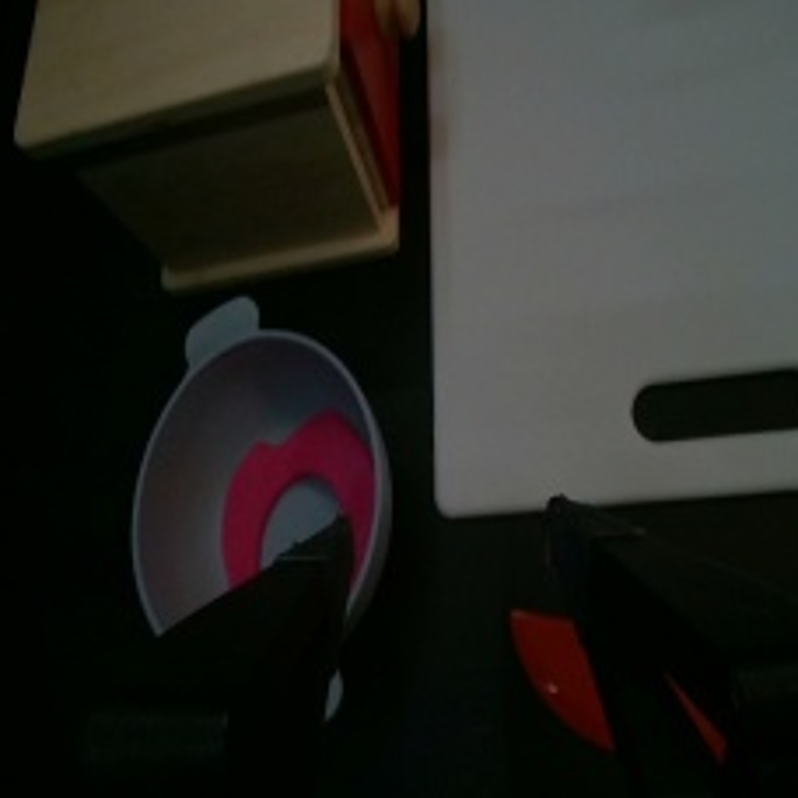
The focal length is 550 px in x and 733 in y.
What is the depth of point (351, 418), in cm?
28.0
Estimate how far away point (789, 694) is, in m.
0.072
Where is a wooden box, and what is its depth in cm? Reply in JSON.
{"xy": [239, 138], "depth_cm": 25.7}
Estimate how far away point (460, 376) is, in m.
0.294
